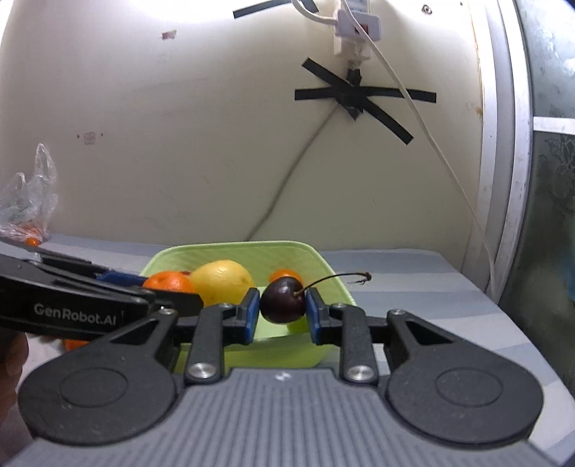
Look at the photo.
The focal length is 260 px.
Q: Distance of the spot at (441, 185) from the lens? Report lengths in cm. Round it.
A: 39cm
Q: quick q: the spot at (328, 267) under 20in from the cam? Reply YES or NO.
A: YES
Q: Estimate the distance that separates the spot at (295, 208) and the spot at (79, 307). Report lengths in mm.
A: 371mm
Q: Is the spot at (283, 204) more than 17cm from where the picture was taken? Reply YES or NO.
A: YES
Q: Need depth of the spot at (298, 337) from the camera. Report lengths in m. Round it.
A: 0.14m
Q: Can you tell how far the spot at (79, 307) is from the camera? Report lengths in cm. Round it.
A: 7cm
